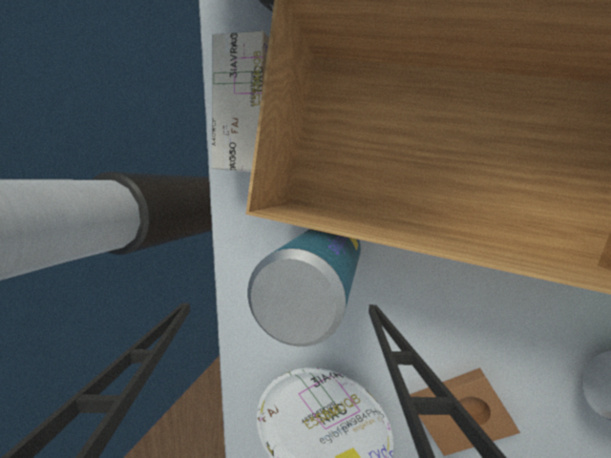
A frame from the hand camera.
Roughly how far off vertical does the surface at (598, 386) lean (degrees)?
0
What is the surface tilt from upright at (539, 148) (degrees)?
90
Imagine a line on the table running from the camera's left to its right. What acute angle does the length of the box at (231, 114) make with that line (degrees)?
87
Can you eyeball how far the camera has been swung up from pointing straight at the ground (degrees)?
16
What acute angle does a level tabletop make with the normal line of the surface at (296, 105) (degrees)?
0
